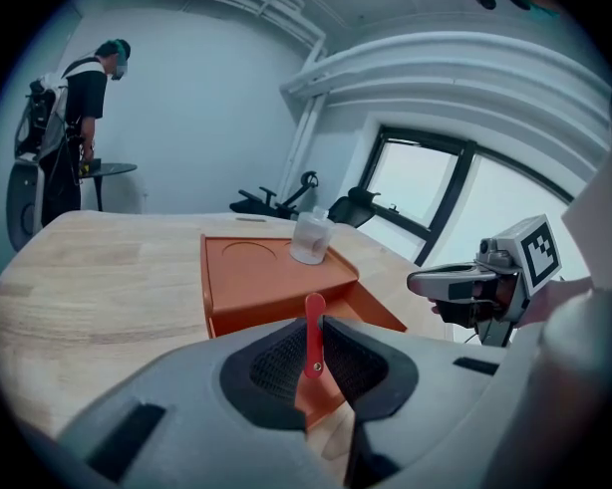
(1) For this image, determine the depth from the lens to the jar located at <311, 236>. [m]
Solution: 0.2 m
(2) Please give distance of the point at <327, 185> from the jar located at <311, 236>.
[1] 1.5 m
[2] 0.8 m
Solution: 1
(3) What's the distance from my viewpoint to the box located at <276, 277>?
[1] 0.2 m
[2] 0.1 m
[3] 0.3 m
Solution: 1
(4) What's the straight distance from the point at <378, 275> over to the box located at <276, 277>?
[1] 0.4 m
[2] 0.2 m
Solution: 1
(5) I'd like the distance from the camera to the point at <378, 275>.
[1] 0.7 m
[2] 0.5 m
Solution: 2
